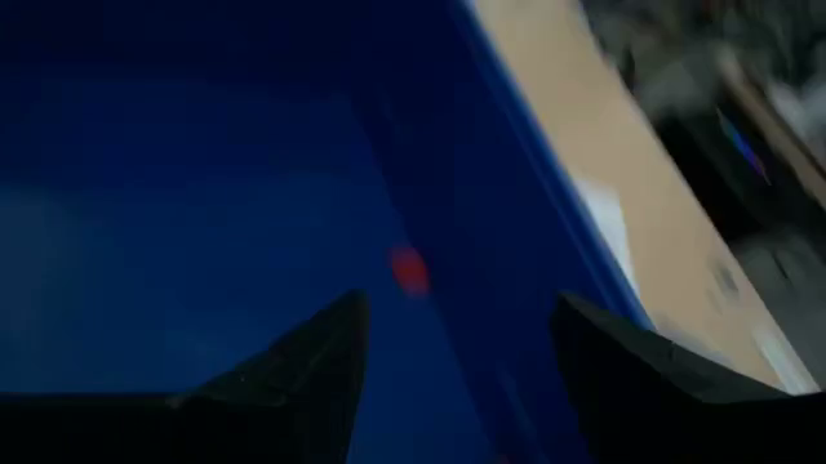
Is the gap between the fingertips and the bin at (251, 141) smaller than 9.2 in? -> no
